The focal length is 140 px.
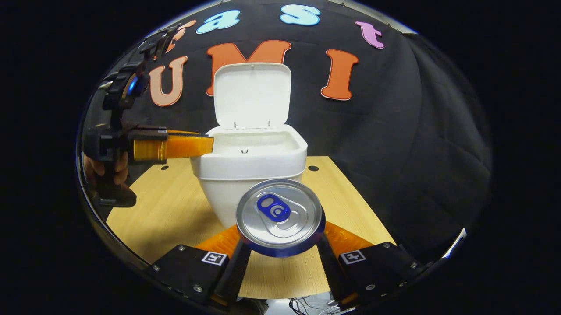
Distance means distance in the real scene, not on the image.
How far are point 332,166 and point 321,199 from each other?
0.889 feet

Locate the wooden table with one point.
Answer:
(162, 209)

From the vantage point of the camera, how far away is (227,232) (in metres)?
0.111

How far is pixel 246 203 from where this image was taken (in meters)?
0.104

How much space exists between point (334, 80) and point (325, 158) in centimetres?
46.7

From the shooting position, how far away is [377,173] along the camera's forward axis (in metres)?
0.639

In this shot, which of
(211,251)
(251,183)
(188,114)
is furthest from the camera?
(188,114)

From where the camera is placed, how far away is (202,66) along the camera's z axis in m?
0.397

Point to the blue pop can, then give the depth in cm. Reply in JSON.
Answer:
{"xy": [280, 216], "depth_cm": 9.5}

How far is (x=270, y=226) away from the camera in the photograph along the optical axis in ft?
0.302

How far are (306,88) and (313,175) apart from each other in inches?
16.79

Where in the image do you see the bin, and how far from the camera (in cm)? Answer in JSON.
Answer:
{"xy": [250, 164], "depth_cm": 19.1}

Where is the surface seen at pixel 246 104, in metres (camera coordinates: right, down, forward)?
(-0.085, -0.159, 0.313)

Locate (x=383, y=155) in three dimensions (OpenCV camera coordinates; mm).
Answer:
(528, -31, 588)

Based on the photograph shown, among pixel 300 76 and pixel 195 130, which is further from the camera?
pixel 195 130

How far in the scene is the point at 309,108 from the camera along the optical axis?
0.572 meters

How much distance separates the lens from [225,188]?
21.2 centimetres

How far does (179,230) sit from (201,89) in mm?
633

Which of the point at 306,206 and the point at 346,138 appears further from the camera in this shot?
the point at 346,138

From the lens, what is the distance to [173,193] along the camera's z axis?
0.440 m
